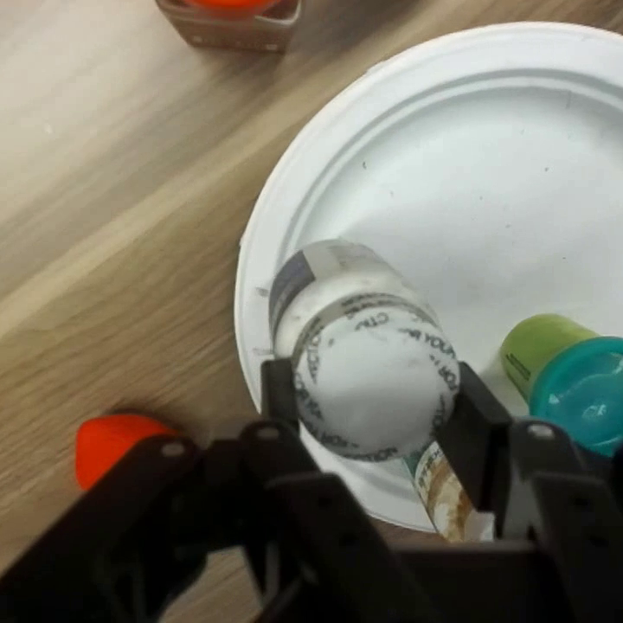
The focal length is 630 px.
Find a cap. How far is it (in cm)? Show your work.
Location: (375, 378)
Edge pixels: (294, 381), (458, 381)
Size in the image = 458 - 294 = 164 px
Physical size: about 3.9 cm
Depth = focal length * physical size / size in the image = 630 * 3.9 / 164 = 15.0 cm
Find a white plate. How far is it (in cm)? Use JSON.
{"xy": [534, 199], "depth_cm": 26.5}
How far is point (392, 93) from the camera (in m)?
0.24
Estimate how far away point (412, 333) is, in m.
0.15
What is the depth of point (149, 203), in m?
0.27
